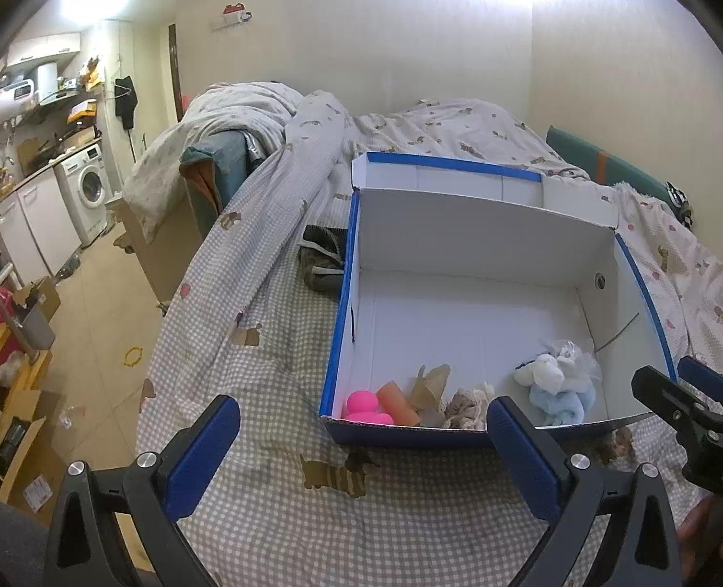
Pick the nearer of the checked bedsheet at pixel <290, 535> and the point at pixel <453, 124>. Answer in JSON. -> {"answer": "checked bedsheet"}
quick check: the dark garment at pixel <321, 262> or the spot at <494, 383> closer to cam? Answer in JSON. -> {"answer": "spot at <494, 383>"}
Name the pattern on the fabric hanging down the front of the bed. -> Small grey and white checks with animal figures
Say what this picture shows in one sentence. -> An open white box with blue edges sits on a bed with a checked cover, holding a few small items, with two grippers in front of it.
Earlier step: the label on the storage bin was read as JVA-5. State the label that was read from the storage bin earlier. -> JVA-5
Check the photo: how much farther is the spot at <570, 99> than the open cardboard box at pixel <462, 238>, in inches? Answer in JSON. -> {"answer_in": 29.8}
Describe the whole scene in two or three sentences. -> A white box with blue trim lies open on a bed covered in checked fabric, with a bright pink object, brownish items and a light blue and white bundle inside. Dark gripper fingers with blue pads reach in from the bottom and right edges. On the left, a tiled floor leads to a kitchen area with white cabinets and a front-loading washing machine.
